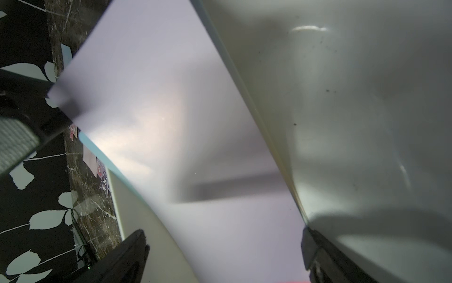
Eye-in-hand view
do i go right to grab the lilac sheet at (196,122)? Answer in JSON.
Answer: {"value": false}
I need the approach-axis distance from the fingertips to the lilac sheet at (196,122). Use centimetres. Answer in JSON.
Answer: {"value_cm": 2.1}
